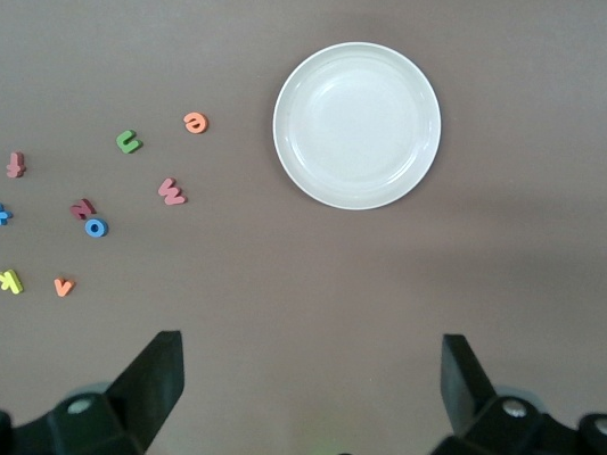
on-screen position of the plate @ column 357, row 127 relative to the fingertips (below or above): above
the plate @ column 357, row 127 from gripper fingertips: 400 mm
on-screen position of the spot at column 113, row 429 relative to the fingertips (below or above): below
